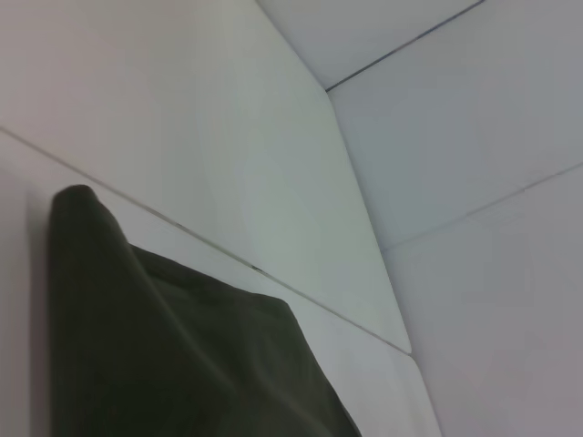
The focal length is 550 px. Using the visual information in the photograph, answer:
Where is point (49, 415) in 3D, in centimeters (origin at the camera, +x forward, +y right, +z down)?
(25.9, -10.9, 9.0)

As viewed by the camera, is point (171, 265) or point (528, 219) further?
point (528, 219)

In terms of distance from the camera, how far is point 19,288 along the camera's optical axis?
0.280 m

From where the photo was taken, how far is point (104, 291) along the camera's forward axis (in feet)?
0.912

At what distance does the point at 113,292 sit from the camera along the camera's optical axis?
277mm

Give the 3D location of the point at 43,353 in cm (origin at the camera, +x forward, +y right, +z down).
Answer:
(27.4, -11.8, 6.5)

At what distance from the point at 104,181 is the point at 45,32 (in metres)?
0.115

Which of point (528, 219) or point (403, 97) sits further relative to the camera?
point (403, 97)

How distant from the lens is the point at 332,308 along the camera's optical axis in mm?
655

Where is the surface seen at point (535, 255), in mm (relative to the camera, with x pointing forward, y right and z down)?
(840, 375, 50)

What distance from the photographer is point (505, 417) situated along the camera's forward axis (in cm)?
79.5

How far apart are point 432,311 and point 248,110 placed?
45.5 cm

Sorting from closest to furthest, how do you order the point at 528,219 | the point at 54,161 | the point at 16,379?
the point at 16,379 → the point at 54,161 → the point at 528,219

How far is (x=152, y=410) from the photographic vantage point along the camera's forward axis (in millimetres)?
266

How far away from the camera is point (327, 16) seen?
3.275 feet

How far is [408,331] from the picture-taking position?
0.906m

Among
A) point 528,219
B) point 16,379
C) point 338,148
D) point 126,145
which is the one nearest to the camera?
point 16,379

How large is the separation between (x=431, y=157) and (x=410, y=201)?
88mm

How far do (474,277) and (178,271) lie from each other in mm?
610

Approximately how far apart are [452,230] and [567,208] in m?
0.171

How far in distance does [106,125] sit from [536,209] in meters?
0.690

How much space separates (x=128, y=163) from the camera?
1.342 feet

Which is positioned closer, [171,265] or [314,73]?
[171,265]
